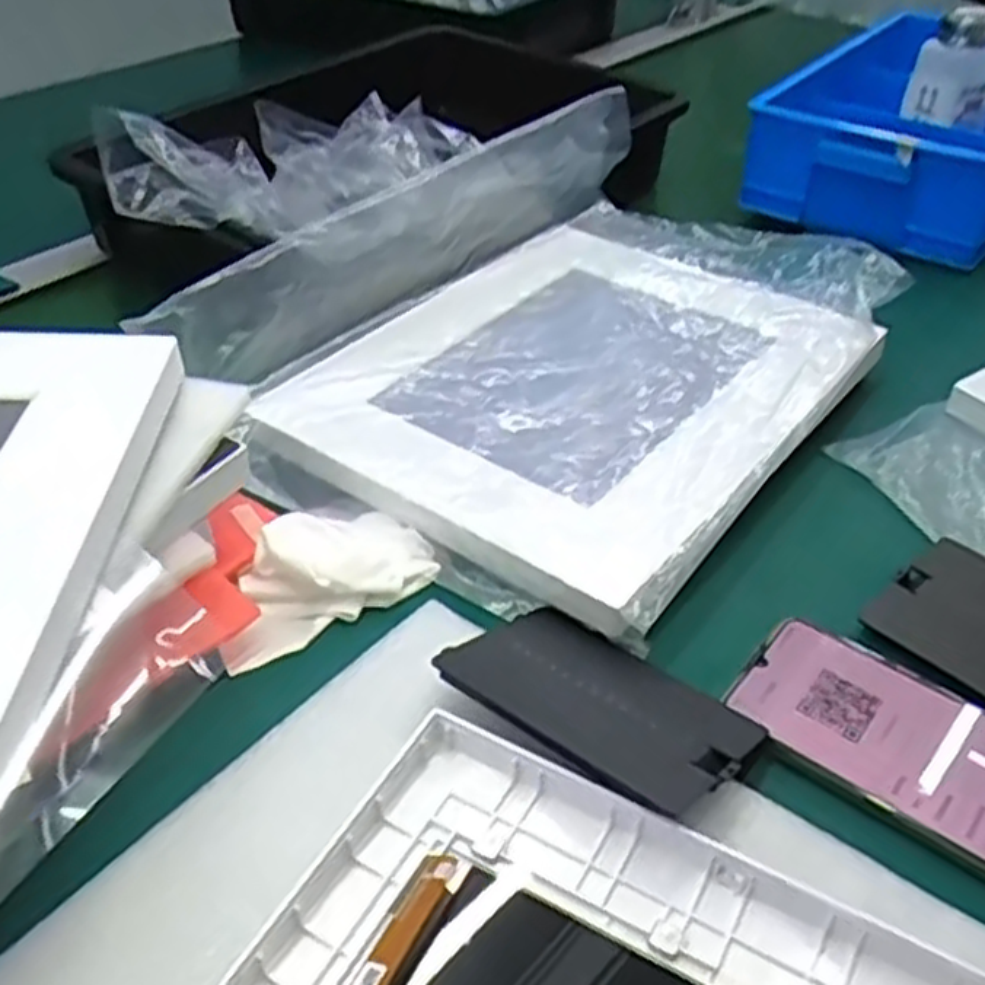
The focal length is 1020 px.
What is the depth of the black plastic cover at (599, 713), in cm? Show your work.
Edges: (473, 639), (727, 775)
Physical span ≈ 12.1 cm
Apparent span = √((727 - 473)² + (775 - 639)²) = 288 px
Distance = focal length · physical span / apparent span = 1020 · 12.1 / 288 = 42.9 cm
